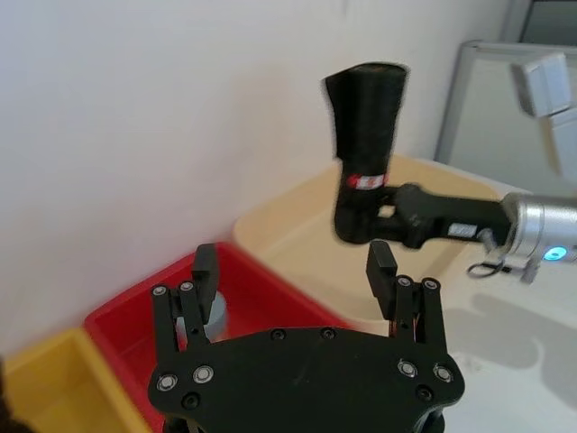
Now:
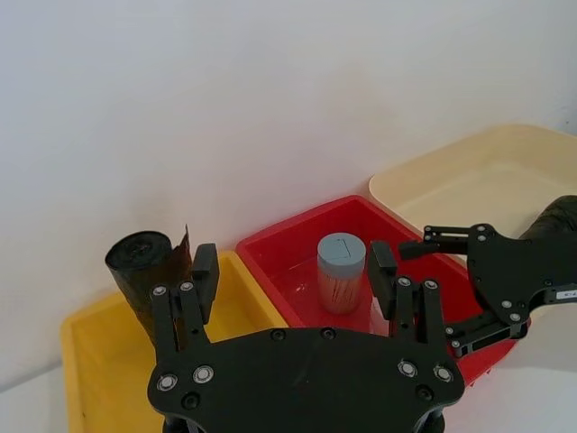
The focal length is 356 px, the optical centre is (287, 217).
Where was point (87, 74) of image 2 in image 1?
out of view
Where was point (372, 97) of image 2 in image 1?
[221, 143]
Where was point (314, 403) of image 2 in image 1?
on the gripper
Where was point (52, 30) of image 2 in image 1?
out of view
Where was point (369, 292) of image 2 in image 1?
hidden
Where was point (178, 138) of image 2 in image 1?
out of view
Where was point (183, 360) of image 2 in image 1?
on the gripper
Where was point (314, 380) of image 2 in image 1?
on the gripper
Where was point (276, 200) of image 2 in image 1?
[126, 263]
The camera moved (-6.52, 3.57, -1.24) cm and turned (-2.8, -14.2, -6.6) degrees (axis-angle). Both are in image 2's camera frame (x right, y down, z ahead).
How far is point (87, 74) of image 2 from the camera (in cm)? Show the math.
In image 1: out of view, so can't triangulate
Depth ~ 26.8 cm
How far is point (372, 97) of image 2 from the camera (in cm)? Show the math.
In image 1: (221, 143)
Lens distortion: small
Corrected for the turn = (221, 143) rotated by (2.8, 14.2, 6.6) degrees = (320, 124)
Disparity in x = 320 - 372 = -52 px
Pixels from centre = 320 - 287 = 33 px
Depth = (focal length * move right - pixels from centre * move ahead) / disparity = (356 * (-6.52) - 33 * (-1.24)) / (-52) = (-2321.12 - (-40.92)) / (-52) = -2280.2 / (-52) = 43.8 cm
